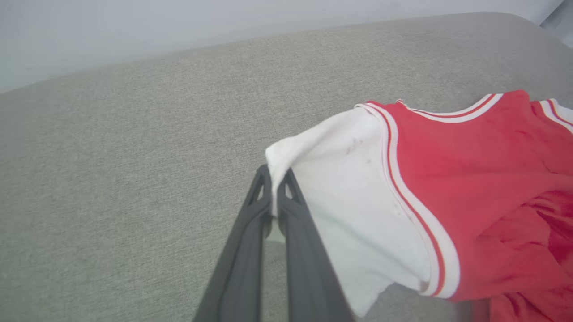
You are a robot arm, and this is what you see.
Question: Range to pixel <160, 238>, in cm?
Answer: It's about 18.2 centimetres away.

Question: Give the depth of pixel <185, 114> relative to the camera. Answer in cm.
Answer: Estimated at 25.1 centimetres.

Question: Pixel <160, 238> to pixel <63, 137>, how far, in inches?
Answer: Close to 7.1 inches.

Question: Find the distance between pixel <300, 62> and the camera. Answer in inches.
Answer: It's roughly 12.0 inches from the lens.

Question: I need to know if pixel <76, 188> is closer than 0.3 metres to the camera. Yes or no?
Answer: Yes

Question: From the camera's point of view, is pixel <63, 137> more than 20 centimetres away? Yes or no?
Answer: Yes

